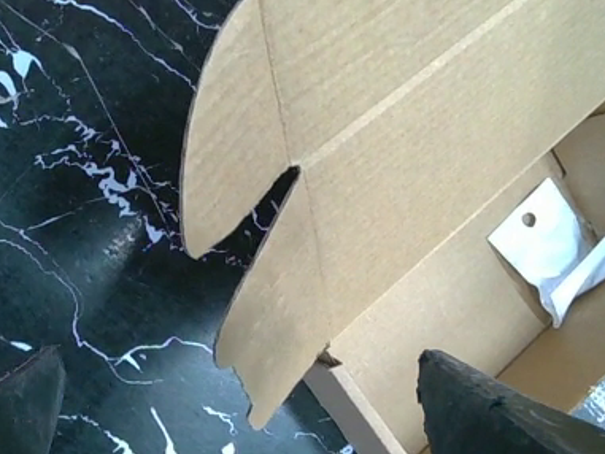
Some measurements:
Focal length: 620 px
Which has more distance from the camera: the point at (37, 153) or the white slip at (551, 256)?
white slip at (551, 256)
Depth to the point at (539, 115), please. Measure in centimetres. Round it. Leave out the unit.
24
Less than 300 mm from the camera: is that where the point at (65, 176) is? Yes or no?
yes
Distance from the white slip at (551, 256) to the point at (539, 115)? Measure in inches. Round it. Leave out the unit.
4
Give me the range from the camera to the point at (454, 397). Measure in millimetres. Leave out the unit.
125
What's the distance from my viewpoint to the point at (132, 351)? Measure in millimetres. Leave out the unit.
242
